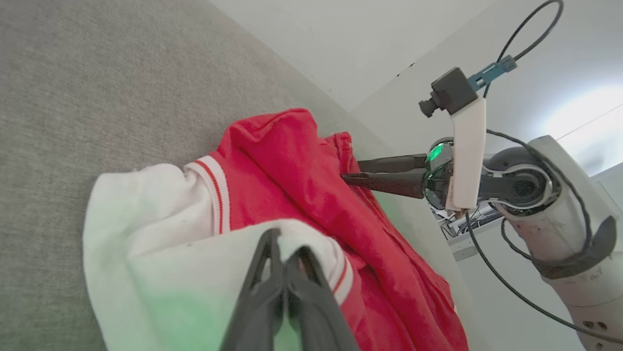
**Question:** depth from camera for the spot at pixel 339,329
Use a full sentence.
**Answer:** From the viewpoint of this photo, the spot at pixel 339,329 is 6.6 cm away.

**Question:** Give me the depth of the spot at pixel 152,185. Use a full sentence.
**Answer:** Seen from the camera, the spot at pixel 152,185 lies at a depth of 14.3 cm.

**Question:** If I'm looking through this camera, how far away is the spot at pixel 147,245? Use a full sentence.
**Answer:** The spot at pixel 147,245 has a depth from the camera of 12.5 cm.

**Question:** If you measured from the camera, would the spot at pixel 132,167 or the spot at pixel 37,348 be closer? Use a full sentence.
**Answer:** Of the spot at pixel 132,167 and the spot at pixel 37,348, the lower depth value goes to the spot at pixel 37,348.

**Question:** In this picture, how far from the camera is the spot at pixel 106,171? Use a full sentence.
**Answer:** From the lens, the spot at pixel 106,171 is about 13.9 cm away.

